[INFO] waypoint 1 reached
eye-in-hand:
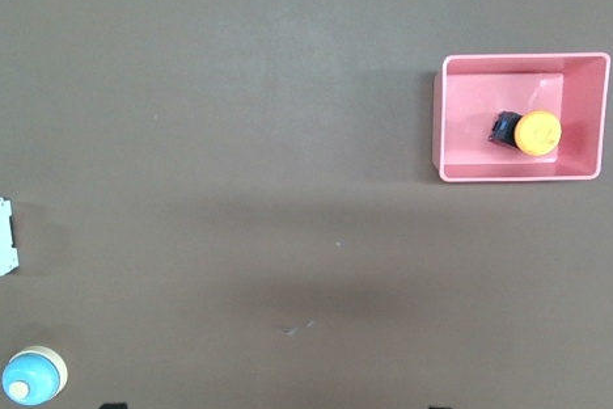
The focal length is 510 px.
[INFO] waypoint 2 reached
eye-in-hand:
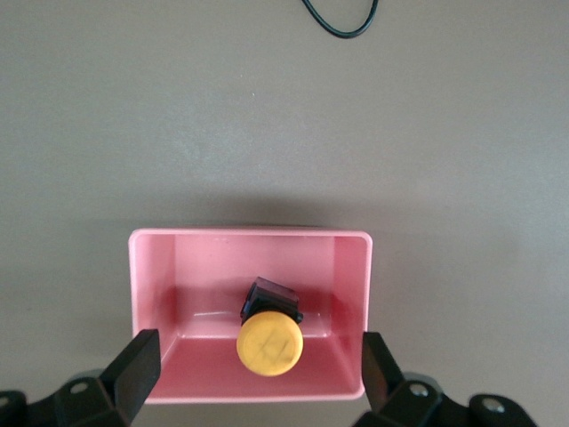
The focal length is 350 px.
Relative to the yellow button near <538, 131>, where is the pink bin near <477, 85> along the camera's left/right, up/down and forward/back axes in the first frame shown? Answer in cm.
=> left: 3.0 cm / up: 6.1 cm / forward: 7.2 cm
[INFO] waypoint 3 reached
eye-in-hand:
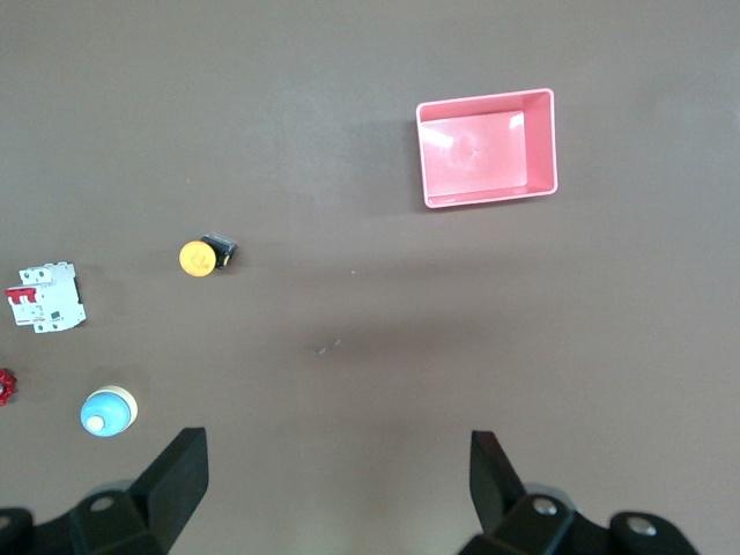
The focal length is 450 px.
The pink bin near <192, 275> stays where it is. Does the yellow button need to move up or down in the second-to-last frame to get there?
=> up
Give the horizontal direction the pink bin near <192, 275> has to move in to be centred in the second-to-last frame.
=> right
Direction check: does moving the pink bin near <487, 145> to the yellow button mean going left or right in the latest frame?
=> left
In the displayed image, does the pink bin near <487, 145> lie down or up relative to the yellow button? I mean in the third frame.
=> up
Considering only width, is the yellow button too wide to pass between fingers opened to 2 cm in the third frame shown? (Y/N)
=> Y
